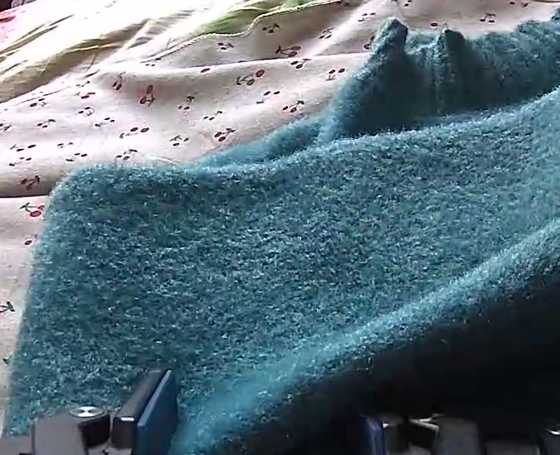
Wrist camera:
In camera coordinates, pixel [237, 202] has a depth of 188 mm.
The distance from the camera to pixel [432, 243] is 163 mm.
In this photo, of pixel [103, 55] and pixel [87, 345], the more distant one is pixel [103, 55].
